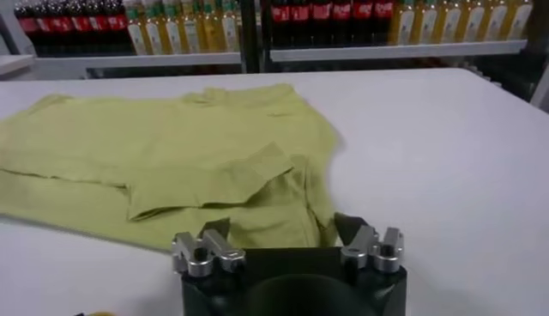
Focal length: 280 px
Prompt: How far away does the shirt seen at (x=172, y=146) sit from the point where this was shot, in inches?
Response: approximately 14.0 inches

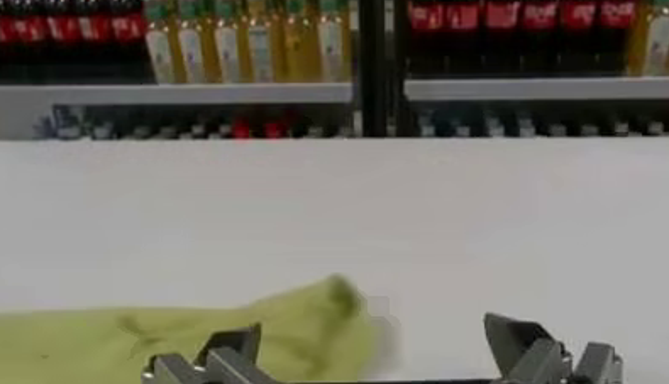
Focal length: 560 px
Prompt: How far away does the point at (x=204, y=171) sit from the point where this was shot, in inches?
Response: approximately 23.4 inches

